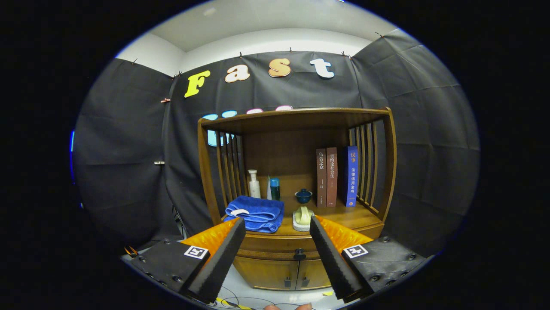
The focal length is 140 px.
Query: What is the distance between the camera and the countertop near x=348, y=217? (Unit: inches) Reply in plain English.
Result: The depth is 16.0 inches.
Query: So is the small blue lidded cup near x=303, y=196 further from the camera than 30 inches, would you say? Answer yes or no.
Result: No.
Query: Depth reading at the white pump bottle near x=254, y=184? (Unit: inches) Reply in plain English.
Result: The depth is 22.7 inches.
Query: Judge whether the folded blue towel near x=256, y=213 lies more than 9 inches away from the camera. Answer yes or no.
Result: Yes.
